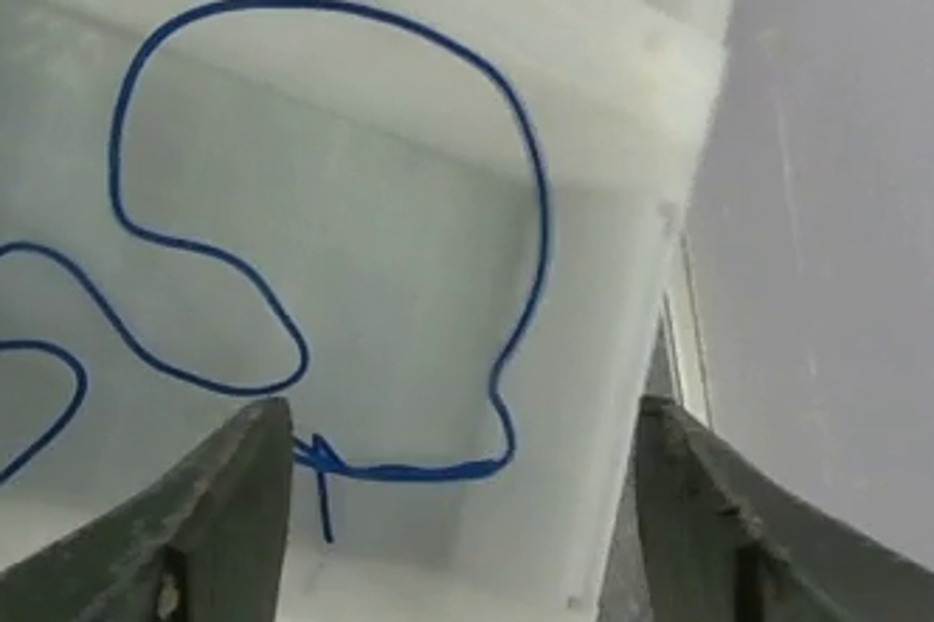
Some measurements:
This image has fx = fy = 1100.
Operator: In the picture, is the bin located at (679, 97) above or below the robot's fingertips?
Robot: Above.
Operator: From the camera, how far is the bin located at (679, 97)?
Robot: ~8.4 in.
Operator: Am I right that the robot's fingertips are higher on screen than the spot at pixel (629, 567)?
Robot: Yes.
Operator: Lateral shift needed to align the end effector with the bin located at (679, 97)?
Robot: 1.7 in to the right.
